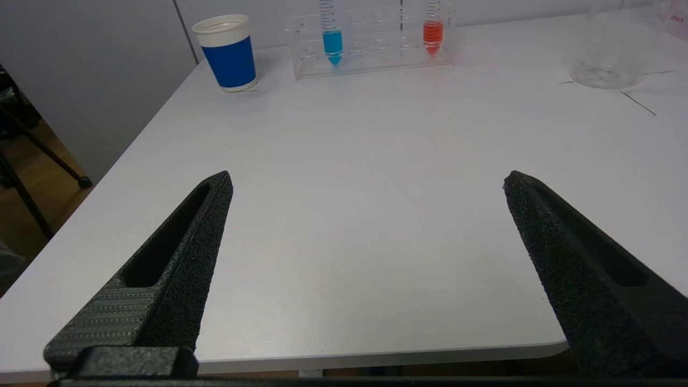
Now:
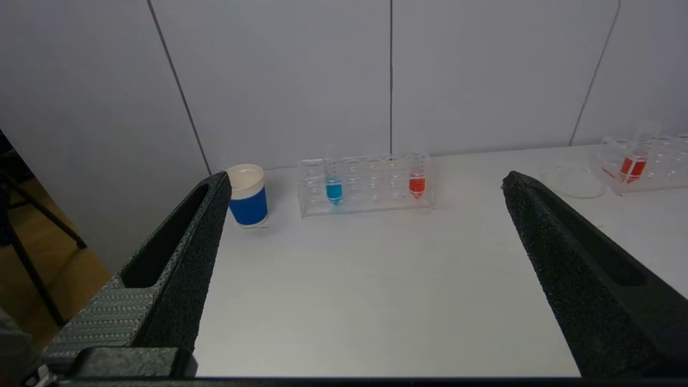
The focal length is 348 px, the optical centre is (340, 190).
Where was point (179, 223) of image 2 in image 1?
on the gripper
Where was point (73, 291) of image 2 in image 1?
hidden
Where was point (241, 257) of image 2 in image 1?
[222, 114]
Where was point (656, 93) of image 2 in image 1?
out of view
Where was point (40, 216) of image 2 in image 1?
[42, 161]
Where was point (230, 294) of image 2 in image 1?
[205, 143]
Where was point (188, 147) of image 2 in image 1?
[168, 21]
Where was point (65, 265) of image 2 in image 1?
[67, 204]
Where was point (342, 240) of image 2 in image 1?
[342, 93]
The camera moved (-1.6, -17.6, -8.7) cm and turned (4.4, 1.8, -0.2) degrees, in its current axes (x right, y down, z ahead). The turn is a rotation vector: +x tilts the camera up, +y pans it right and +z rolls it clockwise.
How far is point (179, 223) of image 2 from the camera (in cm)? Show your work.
In image 1: it moves with the camera, so can't triangulate
Estimated depth ~ 9.2 cm
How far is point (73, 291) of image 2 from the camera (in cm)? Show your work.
In image 1: hidden, so can't triangulate
Estimated depth ~ 154.0 cm
